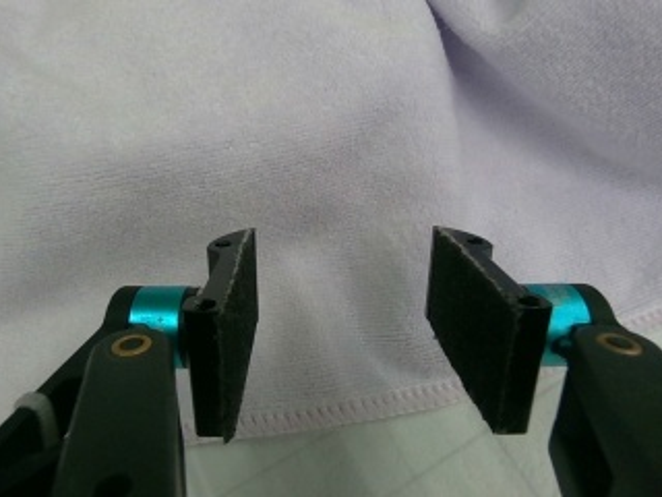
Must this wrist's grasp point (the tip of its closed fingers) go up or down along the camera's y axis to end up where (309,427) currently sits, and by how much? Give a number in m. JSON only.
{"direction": "down", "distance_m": 0.039}

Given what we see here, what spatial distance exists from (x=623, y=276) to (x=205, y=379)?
0.420 feet

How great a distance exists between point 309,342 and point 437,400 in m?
0.037

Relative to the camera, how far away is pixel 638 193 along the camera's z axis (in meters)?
0.155

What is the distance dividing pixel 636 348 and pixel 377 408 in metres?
0.065

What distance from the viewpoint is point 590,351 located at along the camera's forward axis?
0.067 meters

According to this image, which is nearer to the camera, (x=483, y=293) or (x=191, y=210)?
(x=483, y=293)

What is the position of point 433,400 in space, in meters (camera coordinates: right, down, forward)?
(0.026, 0.040, 0.119)

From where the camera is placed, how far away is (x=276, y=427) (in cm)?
11.4

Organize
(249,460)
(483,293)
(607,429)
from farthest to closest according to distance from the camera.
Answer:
(249,460) → (483,293) → (607,429)

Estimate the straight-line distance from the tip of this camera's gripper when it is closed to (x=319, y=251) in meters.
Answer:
0.008

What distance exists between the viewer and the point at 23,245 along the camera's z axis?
0.370ft

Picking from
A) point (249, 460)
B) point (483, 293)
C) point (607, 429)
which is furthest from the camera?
point (249, 460)

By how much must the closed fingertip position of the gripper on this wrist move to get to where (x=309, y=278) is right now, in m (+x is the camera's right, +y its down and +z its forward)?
(-0.006, 0.001, 0.001)

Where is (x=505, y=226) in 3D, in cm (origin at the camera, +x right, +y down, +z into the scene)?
(5.0, -0.6, 13.2)

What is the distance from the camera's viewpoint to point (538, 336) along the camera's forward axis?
7.1cm

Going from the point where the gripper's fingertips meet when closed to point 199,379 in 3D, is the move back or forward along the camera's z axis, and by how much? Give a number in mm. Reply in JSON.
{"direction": "back", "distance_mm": 41}

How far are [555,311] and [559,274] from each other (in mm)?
52

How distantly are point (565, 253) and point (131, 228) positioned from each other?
12.1 cm

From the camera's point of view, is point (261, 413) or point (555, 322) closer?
point (555, 322)

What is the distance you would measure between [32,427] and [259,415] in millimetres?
65

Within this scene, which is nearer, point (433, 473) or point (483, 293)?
point (483, 293)

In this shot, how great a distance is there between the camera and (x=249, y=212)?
11.5 centimetres

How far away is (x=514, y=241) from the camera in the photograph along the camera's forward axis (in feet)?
0.430

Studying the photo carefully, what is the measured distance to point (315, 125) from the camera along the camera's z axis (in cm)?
11.2

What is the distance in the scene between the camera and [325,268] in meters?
0.115

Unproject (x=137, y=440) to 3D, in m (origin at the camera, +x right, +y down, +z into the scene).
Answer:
(-0.022, 0.022, 0.049)
